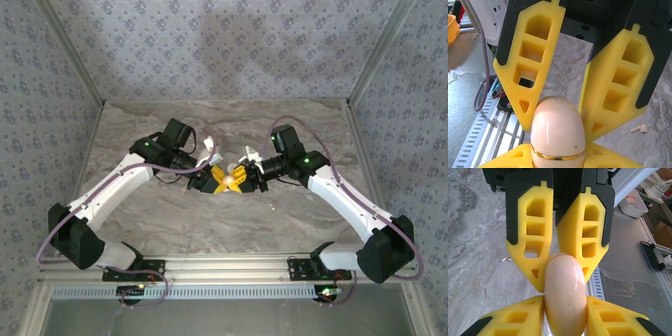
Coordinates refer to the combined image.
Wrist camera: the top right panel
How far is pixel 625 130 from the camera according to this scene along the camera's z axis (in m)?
0.380

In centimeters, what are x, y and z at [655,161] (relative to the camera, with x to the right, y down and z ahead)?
(16.4, 13.3, 33.2)

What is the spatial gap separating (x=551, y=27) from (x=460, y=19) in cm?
90.5

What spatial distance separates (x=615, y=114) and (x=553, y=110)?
3.0 centimetres

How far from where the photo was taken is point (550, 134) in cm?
7.3

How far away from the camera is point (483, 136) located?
42.1cm

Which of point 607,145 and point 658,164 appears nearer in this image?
point 658,164

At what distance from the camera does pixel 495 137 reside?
0.414 m

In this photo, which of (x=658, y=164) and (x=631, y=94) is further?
(x=658, y=164)

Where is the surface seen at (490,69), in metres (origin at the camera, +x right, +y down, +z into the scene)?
(-0.209, -0.043, 0.573)

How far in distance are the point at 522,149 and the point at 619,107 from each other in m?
0.049

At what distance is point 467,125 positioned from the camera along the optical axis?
0.452m

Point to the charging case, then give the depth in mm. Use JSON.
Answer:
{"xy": [558, 134], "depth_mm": 73}

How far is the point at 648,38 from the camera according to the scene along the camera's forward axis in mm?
85

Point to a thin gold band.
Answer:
[558,157]

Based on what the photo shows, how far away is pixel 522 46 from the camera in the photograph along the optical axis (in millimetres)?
85

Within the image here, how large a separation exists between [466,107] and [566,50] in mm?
331

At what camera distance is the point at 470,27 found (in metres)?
0.794

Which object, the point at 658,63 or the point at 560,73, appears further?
the point at 560,73
